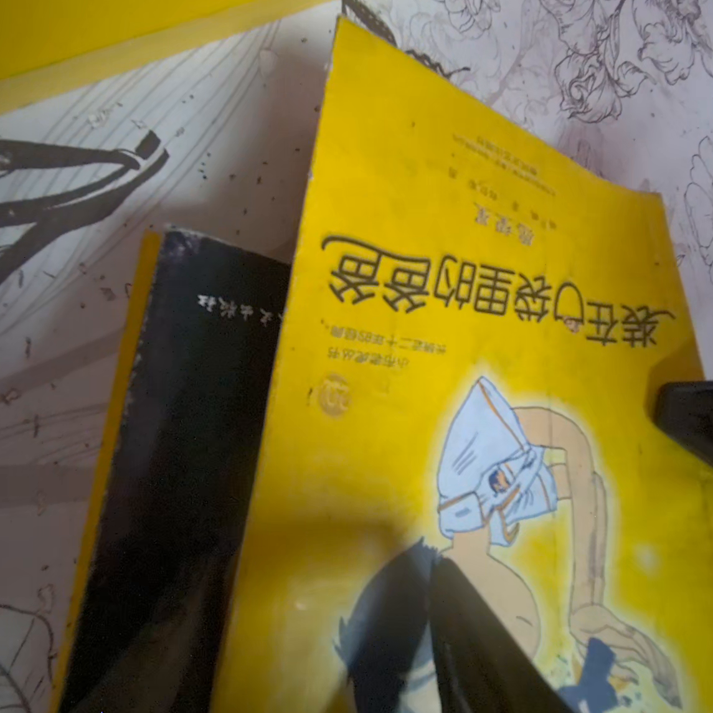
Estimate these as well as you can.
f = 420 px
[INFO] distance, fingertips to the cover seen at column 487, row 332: 3in
